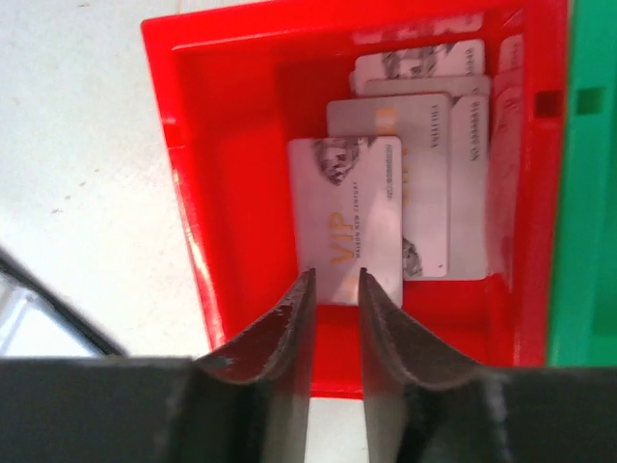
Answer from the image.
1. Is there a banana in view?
No, there is no banana in view.
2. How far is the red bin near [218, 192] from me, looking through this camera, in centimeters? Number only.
15.1
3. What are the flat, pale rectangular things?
Plastic cards
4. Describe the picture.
A dark two-fingered gripper is over a red bin holding several pale VIP cards, with a green bin beside it on a light surface.
